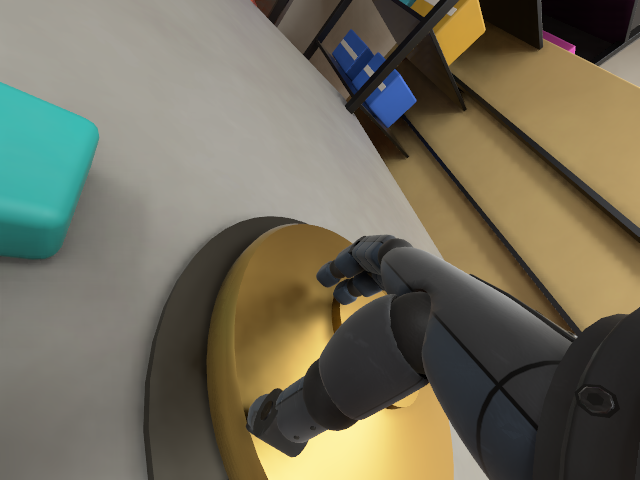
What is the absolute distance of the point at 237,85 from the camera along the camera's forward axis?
16.42 inches

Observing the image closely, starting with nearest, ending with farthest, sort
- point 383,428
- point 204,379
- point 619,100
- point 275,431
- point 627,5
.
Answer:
point 275,431, point 204,379, point 383,428, point 619,100, point 627,5

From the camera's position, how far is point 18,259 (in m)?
0.116

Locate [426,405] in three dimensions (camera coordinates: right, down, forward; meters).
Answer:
(0.096, 0.149, 0.216)

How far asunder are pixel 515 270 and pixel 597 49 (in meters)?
1.556

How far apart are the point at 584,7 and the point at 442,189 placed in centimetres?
134.1

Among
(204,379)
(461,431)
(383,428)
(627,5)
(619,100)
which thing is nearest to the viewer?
(461,431)

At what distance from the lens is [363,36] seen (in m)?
2.558

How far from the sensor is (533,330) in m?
0.048

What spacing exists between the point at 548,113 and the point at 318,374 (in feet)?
5.518

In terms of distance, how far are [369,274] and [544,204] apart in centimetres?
137.8

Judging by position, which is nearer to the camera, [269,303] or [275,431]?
[275,431]

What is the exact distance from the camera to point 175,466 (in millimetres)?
108

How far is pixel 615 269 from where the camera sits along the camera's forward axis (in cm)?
91.1

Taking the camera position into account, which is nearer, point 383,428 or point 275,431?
point 275,431

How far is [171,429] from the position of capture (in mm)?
114

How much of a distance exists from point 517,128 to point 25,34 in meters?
1.625

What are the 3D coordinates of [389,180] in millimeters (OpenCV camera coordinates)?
(281, -240, 968)

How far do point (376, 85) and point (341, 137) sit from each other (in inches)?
24.28

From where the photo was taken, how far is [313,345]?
0.524ft

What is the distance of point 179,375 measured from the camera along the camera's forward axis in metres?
0.127

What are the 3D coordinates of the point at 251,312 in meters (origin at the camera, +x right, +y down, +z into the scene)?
(-0.042, 0.044, 0.146)

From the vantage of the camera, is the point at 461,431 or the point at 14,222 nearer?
the point at 461,431
